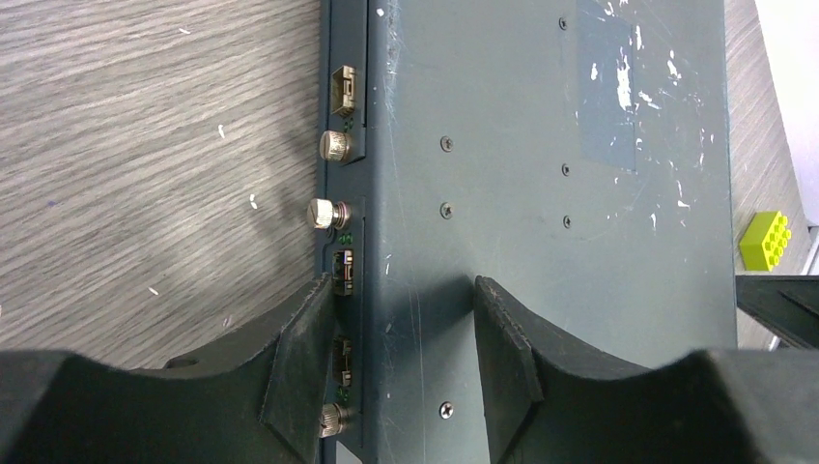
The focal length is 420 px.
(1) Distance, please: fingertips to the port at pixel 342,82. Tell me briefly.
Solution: Approximately 7.3 cm.
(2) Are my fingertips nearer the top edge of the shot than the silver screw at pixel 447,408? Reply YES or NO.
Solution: YES.
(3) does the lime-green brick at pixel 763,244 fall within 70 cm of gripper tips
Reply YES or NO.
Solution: YES
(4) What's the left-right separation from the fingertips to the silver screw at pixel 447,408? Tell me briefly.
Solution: Roughly 1.6 cm right.
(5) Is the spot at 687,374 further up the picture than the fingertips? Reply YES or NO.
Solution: NO.
